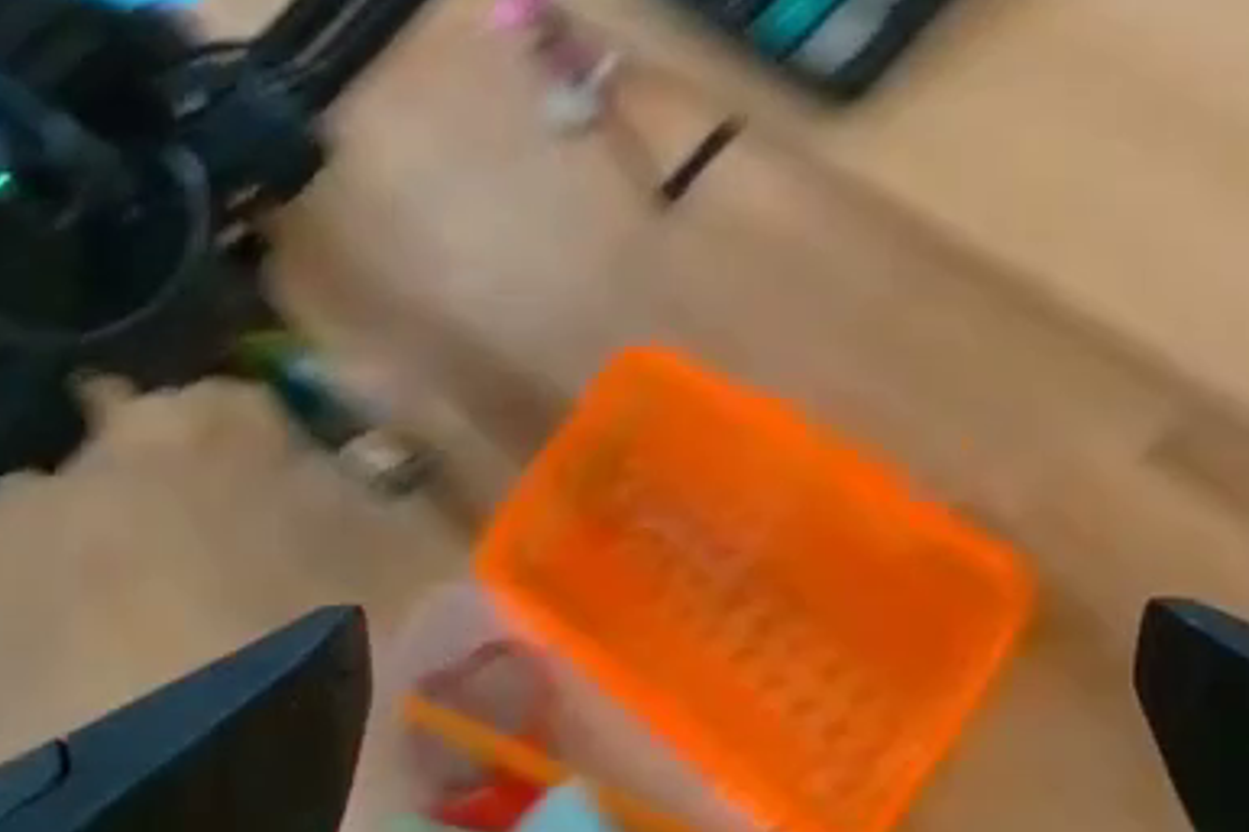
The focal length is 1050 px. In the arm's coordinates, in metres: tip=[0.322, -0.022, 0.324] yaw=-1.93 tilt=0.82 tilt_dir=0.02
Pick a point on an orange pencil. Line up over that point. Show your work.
Orange pencil: pixel (554, 788)
Where the gripper would land: (1025, 829)
Gap right in the image ≈ -0.183 m
Gap up in the image ≈ 0.019 m
Image right, in the arm's axes = (cos(yaw), sin(yaw)) = (cos(-1.93), sin(-1.93)) = (-0.352, -0.936)
Image up, in the arm's axes = (-sin(yaw), cos(yaw)) = (0.936, -0.352)
Move = gap right * image right + gap up * image up = -0.183 * (-0.352, -0.936) + 0.019 * (0.936, -0.352) = (0.082, 0.165) m
Target = tip + move = (0.322, -0.022) + (0.082, 0.165) = (0.404, 0.143) m
Length of the move = sqrt(0.082^2 + 0.165^2) = 0.184 m
Lined up before moving (within 0.02 m)? 0.184 >= 0.02, so no
